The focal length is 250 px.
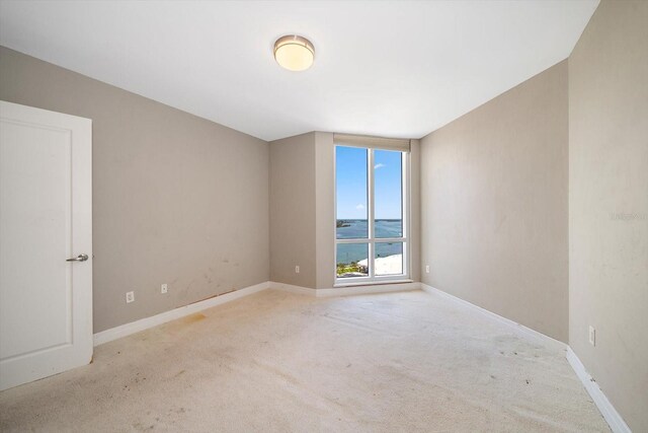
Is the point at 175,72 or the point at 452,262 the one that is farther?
the point at 452,262

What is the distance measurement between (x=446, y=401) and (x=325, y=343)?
1099 mm

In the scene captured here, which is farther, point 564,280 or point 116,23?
point 564,280

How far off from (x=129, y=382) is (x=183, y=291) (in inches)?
52.5

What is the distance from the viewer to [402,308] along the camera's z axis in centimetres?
332

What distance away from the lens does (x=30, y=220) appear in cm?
187

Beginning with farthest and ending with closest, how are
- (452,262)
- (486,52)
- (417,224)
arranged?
(417,224) → (452,262) → (486,52)

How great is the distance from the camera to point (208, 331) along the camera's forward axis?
8.73 ft

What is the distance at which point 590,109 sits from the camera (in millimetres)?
1736

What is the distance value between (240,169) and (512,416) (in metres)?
3.88

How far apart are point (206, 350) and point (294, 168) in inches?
109

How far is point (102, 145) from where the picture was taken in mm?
2420

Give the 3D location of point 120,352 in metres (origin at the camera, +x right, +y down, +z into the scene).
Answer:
(-1.81, 1.21, 2.23)

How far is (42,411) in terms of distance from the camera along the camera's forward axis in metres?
1.55

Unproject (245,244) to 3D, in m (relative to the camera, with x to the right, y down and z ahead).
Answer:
(-1.23, 0.44, 3.91)

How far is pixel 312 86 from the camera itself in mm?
2523

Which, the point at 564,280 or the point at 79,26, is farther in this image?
the point at 564,280

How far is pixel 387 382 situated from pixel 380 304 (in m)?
1.69

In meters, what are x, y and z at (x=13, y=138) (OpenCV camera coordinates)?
(-2.24, -0.56, 1.80)

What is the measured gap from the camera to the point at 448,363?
2.06 m

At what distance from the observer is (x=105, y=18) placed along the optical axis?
1.67 metres

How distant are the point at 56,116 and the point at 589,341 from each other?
4.29 metres

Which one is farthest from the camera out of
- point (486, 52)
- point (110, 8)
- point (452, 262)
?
point (452, 262)
